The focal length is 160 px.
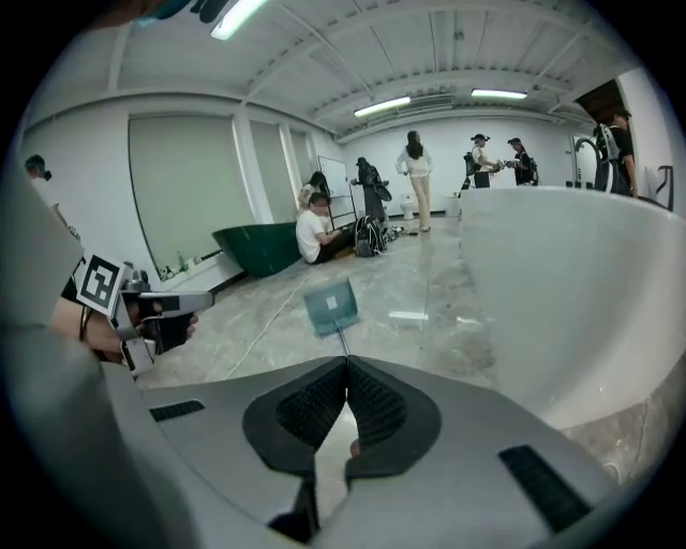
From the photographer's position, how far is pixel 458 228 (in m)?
2.210

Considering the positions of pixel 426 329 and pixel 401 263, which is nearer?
pixel 426 329

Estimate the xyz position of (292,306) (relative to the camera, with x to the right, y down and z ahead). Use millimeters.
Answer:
(-384, 206, 1132)

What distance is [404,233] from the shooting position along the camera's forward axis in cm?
242.2

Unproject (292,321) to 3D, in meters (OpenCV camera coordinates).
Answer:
(-0.330, 0.271, 0.965)

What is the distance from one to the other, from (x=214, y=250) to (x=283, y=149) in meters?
2.357

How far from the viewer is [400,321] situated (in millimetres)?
778

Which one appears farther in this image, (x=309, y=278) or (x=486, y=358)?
(x=309, y=278)

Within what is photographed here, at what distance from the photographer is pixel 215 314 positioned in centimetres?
123.2

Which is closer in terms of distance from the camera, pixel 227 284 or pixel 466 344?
pixel 466 344

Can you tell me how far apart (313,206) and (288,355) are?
59.81 inches

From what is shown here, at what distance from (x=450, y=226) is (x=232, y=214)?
349.1 cm

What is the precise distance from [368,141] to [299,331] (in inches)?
204.82

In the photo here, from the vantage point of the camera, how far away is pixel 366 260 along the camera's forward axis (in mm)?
1691

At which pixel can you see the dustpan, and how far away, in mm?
(330,306), 819 mm

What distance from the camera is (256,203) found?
2208 mm

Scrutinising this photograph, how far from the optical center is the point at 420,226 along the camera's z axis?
98.03 inches

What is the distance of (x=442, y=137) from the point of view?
2.977 metres
